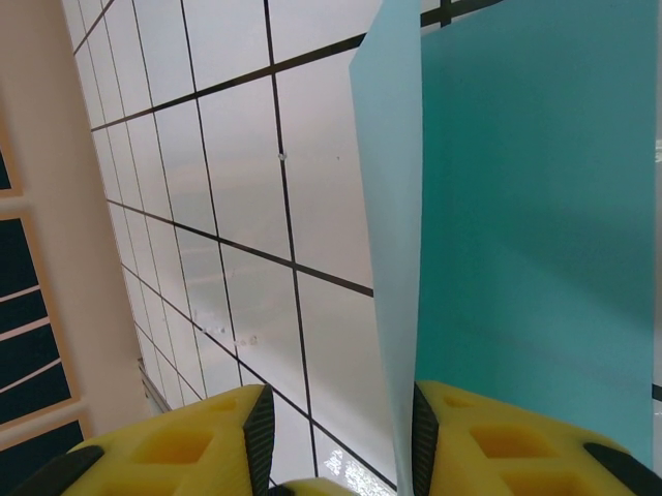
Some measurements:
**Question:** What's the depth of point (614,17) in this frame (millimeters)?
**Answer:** 90 mm

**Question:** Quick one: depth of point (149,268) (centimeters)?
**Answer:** 50 cm

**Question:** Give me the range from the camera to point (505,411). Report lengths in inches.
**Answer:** 3 in

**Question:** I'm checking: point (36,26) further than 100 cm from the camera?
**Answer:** no

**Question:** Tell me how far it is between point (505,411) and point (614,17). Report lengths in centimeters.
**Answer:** 9 cm

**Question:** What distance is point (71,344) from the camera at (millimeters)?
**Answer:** 652 mm

